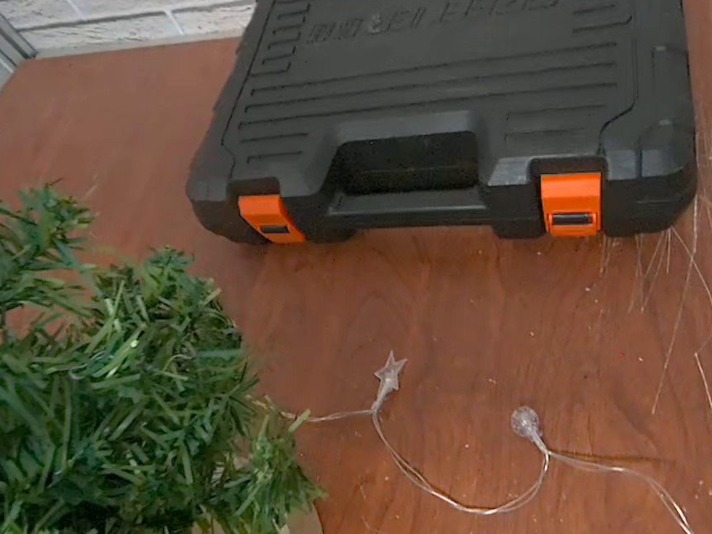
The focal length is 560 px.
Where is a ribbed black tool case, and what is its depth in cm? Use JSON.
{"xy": [462, 68], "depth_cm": 38.6}
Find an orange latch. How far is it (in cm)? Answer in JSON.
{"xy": [573, 193], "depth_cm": 33.8}
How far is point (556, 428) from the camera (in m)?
0.34
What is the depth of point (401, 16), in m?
0.43
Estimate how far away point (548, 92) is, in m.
0.35
